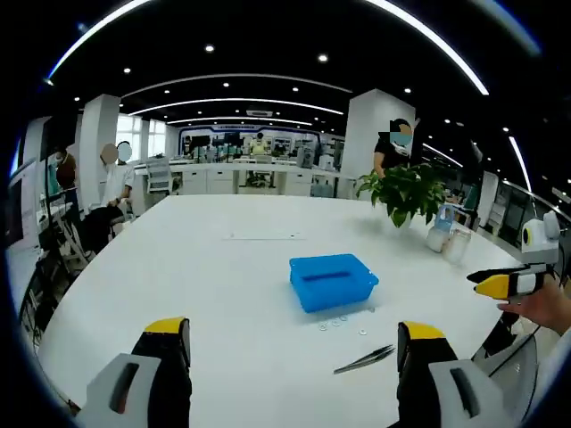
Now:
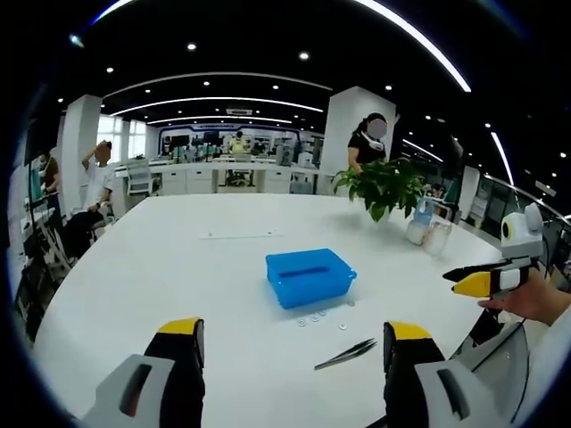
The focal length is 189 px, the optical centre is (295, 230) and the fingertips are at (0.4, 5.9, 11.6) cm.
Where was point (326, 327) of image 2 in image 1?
[347, 332]
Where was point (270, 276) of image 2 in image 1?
[293, 280]
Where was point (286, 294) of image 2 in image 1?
[309, 298]
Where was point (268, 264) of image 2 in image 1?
[292, 267]
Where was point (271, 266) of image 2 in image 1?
[294, 269]
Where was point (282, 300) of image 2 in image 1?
[304, 304]
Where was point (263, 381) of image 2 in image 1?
[282, 383]
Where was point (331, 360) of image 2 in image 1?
[351, 364]
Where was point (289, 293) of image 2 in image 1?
[311, 297]
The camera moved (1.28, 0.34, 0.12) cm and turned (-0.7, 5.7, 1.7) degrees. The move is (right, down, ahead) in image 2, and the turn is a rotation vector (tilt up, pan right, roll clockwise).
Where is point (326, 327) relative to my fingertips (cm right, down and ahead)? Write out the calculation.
Match in image 1: (347, 332)
Lens distortion: too large to triangulate
Depth by eye ≈ 30.4 cm
Right of the camera ≈ 5.7 cm
Down from the camera ≈ 17.5 cm
Offset = (right, down, depth) - fingertips = (5.7, 17.5, 30.4) - (0.4, 5.9, 11.6) = (5.3, 11.6, 18.8) cm
Between the fingers? no
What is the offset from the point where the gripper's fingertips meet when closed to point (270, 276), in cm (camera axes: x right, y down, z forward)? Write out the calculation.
Match in image 1: (293, 280)
Lens distortion: small
With the camera's turn undone = (293, 280) rotated by (0.7, -5.7, -1.7) degrees = (276, 278)
Disparity in x = 276 - 270 = 6 px, too small to triangulate
Depth by eye ≈ 37.2 cm
Right of the camera ≈ -5.0 cm
Down from the camera ≈ 9.4 cm
Offset = (right, down, depth) - fingertips = (-5.0, 9.4, 37.2) - (0.4, 5.9, 11.6) = (-5.4, 3.5, 25.6) cm
Between the fingers? no
